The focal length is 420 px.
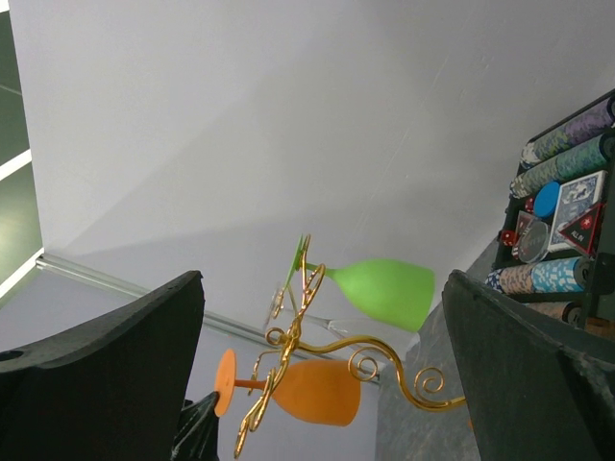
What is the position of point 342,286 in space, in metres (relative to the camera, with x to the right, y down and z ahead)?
(0.042, 0.067, 0.492)

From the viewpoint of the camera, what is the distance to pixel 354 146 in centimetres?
73.6

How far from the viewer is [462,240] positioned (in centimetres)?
81.4

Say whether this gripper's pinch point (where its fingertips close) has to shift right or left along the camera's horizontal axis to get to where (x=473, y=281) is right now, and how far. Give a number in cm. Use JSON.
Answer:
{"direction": "right", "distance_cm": 4.5}

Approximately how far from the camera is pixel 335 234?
870mm

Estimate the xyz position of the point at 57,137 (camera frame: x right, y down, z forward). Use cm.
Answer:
(-50.0, -18.6, 85.2)

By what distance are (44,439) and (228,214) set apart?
0.839m

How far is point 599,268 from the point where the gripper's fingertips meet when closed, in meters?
0.181

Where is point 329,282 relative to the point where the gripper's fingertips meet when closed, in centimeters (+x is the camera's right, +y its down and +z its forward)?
(4.5, 10.4, 81.3)

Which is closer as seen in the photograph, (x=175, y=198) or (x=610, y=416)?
(x=610, y=416)

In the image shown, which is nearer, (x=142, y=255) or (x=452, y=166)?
(x=452, y=166)

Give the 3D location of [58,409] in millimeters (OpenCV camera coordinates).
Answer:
(-41, 30, 70)

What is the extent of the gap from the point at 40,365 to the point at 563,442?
0.091m

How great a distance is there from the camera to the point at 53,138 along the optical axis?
2.807 ft

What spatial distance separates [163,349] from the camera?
0.113 m

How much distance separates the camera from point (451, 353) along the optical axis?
75.1cm

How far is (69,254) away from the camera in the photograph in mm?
1077

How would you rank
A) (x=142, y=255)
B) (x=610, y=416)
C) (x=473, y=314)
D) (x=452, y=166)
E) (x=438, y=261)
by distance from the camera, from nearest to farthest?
1. (x=610, y=416)
2. (x=473, y=314)
3. (x=452, y=166)
4. (x=438, y=261)
5. (x=142, y=255)

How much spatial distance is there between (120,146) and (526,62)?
2.413 feet

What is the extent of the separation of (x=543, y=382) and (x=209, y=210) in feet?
2.821

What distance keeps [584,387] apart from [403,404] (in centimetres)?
89.6

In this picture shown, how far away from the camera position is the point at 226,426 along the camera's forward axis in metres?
0.953

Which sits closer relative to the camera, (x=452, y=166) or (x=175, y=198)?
(x=452, y=166)

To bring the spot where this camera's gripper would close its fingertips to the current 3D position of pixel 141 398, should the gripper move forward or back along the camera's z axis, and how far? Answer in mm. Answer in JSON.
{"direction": "back", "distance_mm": 50}

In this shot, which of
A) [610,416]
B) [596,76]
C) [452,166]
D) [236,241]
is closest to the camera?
[610,416]

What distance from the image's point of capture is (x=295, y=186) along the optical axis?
816 mm

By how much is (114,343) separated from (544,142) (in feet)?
2.089
